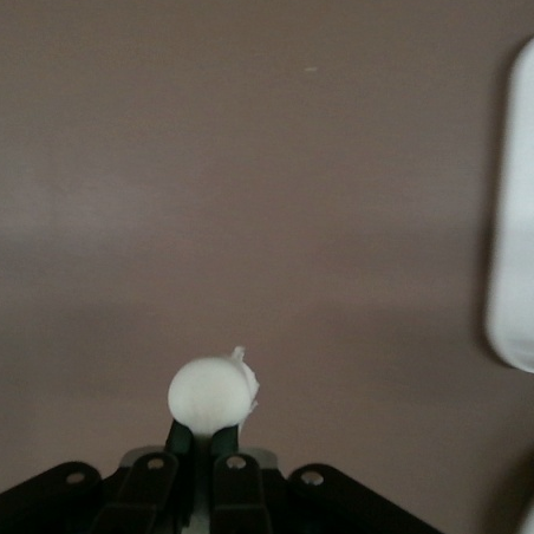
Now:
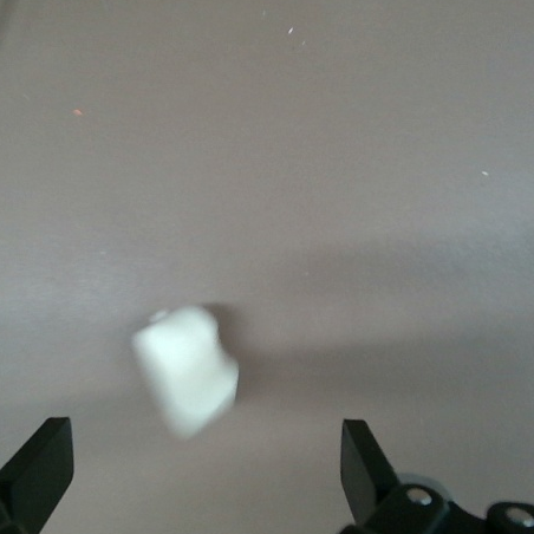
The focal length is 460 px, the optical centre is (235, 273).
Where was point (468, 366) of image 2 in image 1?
[267, 255]
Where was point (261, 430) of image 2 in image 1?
[75, 290]
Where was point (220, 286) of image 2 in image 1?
[49, 154]
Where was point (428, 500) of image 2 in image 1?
on the gripper
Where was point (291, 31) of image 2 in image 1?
out of view
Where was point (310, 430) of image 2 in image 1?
[117, 296]
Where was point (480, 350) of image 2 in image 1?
[280, 241]
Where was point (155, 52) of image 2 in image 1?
out of view
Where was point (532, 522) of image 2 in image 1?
on the gripper
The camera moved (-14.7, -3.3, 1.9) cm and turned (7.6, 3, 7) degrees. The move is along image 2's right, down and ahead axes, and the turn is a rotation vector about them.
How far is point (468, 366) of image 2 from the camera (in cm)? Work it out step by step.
In image 1: (267, 255)
Lens distortion: small
Without the rotation = (267, 255) rotated by (-7.6, -3, -7) degrees = (244, 314)
Parallax in x = 244 - 468 = -224 px
Pixels from centre = 244 - 235 = 9 px
Depth = (focal length × move right - pixels from centre × move ahead) / parallax = (460 × (-14.7) - 9 × 1.9) / (-224) = (-6762 - 17.1) / (-224) = -6779.1 / (-224) = 30.3 cm
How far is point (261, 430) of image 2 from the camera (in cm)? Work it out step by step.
In image 1: (75, 290)
Lens distortion: small
Without the rotation = (75, 290) rotated by (-7.6, -3, -7) degrees = (52, 374)
Parallax in x = 52 - 261 = -209 px
Pixels from centre = 52 - 235 = -183 px
Depth = (focal length × move right - pixels from centre × move ahead) / parallax = (460 × (-14.7) - (-183) × 1.9) / (-209) = (-6762 - (-347.7)) / (-209) = -6414.3 / (-209) = 30.7 cm
